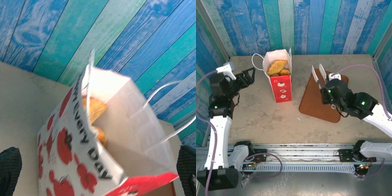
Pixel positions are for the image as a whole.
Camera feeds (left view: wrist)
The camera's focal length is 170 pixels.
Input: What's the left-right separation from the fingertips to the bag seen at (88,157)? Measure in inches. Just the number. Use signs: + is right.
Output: -0.5
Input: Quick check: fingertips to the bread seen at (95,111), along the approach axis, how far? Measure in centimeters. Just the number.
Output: 24.4
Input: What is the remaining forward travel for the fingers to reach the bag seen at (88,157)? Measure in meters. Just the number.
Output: 0.090
